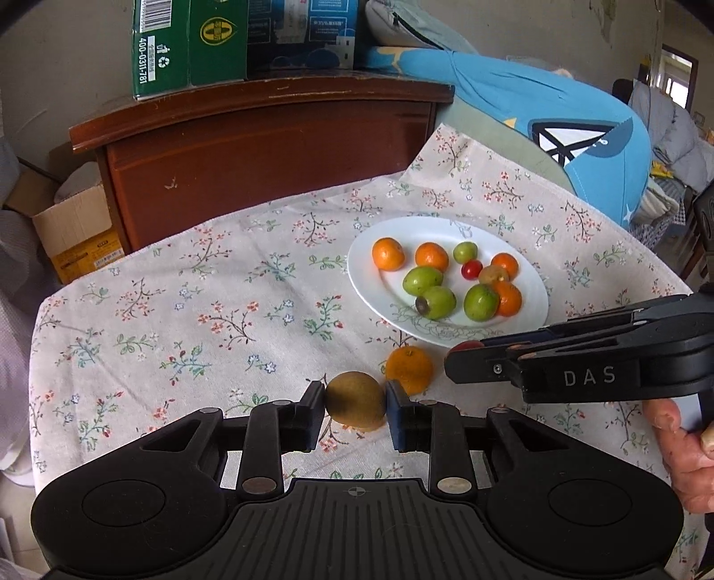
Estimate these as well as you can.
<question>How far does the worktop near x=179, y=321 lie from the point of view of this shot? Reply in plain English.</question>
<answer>258 millimetres.</answer>
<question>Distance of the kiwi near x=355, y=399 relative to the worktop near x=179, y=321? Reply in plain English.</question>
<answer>That's roughly 193 millimetres.</answer>
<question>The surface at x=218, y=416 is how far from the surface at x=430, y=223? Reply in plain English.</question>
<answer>Just about 345 millimetres.</answer>
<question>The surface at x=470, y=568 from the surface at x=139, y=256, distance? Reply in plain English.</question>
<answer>384 millimetres or so.</answer>
